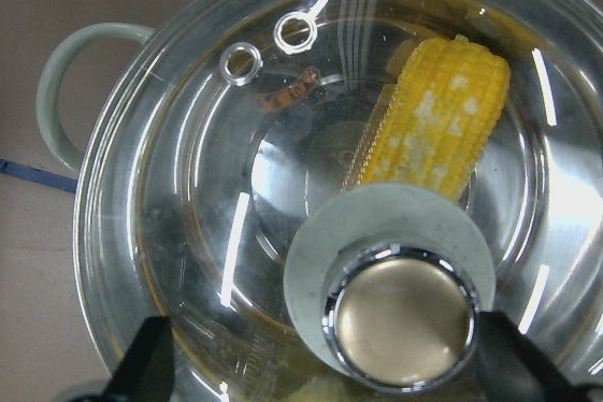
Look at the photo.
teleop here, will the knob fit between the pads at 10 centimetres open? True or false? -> True.
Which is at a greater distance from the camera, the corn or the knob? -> corn
